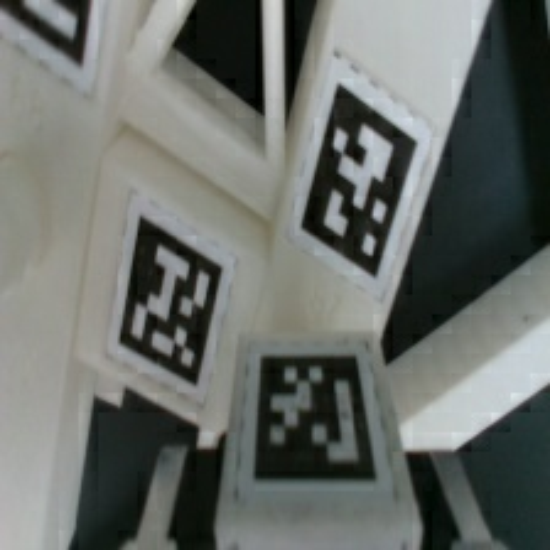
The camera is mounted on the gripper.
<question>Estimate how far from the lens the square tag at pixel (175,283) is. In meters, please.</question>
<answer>0.096 m</answer>
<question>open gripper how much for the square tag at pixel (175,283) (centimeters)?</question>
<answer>2.6 cm</answer>
